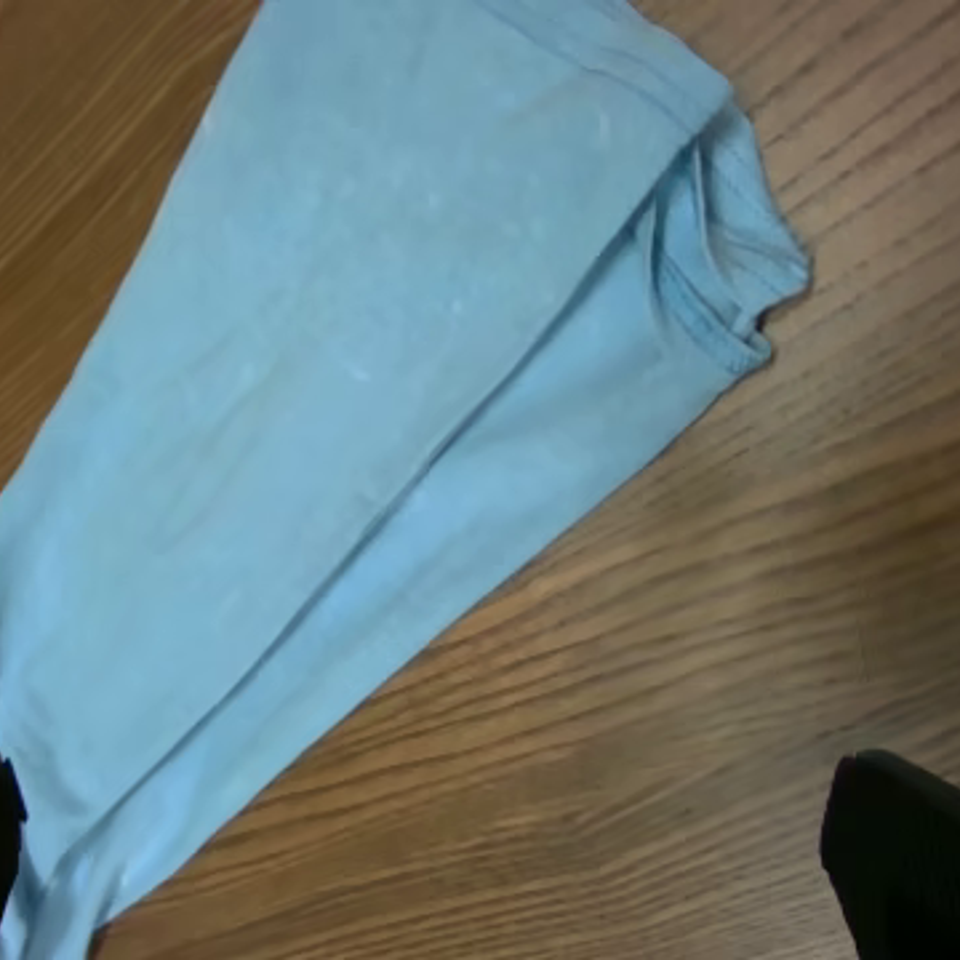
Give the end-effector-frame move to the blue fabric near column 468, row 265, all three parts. Right by 1.4 cm; up by 1.7 cm; forward by 21.1 cm.
